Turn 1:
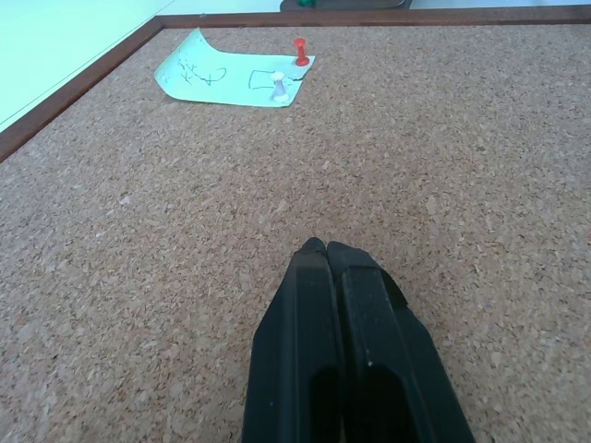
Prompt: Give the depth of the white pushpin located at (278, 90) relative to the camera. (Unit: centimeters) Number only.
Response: 16.9

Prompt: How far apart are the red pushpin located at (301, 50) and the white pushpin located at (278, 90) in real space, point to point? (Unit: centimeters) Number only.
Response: 3.6

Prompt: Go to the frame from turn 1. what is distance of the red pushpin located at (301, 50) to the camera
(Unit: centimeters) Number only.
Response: 18.9

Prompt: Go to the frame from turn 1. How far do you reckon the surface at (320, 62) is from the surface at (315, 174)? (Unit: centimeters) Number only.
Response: 8.9

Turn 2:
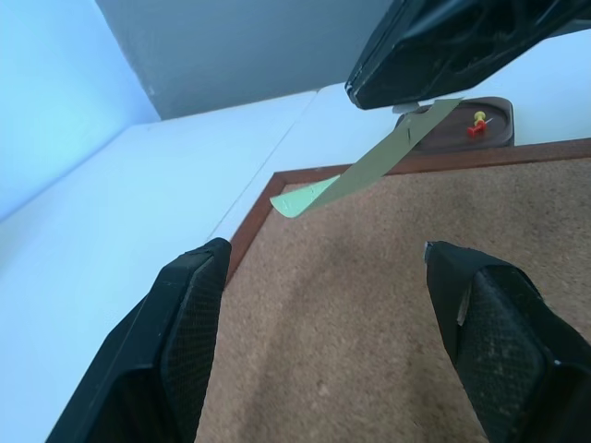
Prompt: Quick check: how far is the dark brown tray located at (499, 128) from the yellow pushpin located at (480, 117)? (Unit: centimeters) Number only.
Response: 2.1

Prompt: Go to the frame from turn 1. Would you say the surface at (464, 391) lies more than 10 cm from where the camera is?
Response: no

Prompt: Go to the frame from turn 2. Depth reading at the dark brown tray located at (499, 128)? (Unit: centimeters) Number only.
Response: 26.3

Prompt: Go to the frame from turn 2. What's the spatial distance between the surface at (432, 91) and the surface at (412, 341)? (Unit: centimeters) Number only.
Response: 10.4

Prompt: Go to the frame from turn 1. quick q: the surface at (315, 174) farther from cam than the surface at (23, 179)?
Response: no

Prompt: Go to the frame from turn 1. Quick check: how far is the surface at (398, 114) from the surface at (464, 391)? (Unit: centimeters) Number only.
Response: 11.0

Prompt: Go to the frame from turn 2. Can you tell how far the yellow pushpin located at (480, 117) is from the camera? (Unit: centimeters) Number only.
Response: 27.9

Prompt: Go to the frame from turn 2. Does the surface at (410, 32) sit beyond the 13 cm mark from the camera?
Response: no

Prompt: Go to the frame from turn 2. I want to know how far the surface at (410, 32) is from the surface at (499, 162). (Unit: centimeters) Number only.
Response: 17.4

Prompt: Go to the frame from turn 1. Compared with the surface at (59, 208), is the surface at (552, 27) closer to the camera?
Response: no

